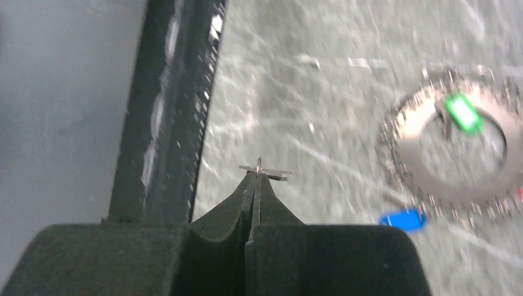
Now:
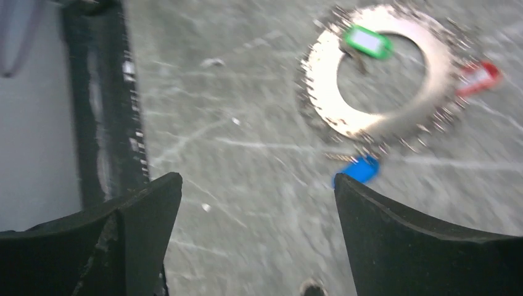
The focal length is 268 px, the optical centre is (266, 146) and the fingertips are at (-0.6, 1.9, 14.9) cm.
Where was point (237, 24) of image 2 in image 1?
[347, 36]
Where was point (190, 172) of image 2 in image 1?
[247, 153]
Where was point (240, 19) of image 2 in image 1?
[353, 32]
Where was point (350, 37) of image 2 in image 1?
[450, 101]
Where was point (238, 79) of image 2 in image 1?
[329, 89]
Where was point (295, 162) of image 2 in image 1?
[353, 188]
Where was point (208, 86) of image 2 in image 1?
[296, 82]
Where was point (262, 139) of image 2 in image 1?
[330, 155]
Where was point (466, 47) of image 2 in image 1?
out of view
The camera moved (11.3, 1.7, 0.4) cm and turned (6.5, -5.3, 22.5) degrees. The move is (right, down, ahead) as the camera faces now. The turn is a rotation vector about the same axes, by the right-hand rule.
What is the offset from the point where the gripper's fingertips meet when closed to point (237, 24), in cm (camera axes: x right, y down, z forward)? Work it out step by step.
Match in image 1: (347, 36)
Lens distortion: small
Without the rotation = (347, 36) rotated by (-6.5, 5.3, -22.5) degrees = (328, 41)
Parallax in x = 328 − 237 = 91 px
Pixels from centre = 328 − 266 = 62 px
Depth = (focal length × move right − pixels from centre × move ahead) / parallax = (268 × 11.3 − 62 × 0.4) / 91 = (3028.4 − 24.8) / 91 = 3003.6 / 91 = 33.0 cm
Right of the camera = (x − centre x) × depth / focal length = (237 − 266) × 33.0 / 268 = -3.6 cm
Down from the camera = (y − centre y) × depth / focal length = (24 − 146) × 33.0 / 268 = -15.0 cm
Offset = (right, down, depth) − fingertips = (-3.6, -15.0, 33.0) − (-0.6, 1.9, 14.9) = (-3.0, -16.9, 18.1) cm
Between the fingers? no
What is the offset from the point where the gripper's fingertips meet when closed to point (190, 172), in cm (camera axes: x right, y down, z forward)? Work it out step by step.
Match in image 1: (247, 153)
Lens distortion: small
Without the rotation = (247, 153) rotated by (-6.5, 5.3, -22.5) degrees = (281, 185)
Parallax in x = 281 − 190 = 91 px
Pixels from centre = 281 − 266 = 15 px
Depth = (focal length × move right − pixels from centre × move ahead) / parallax = (268 × 11.3 − 15 × 0.4) / 91 = (3028.4 − 6) / 91 = 3022.4 / 91 = 33.2 cm
Right of the camera = (x − centre x) × depth / focal length = (190 − 266) × 33.2 / 268 = -9.4 cm
Down from the camera = (y − centre y) × depth / focal length = (172 − 146) × 33.2 / 268 = 3.2 cm
Offset = (right, down, depth) − fingertips = (-9.4, 3.2, 33.2) − (-0.6, 1.9, 14.9) = (-8.8, 1.3, 18.3) cm
Between the fingers? no
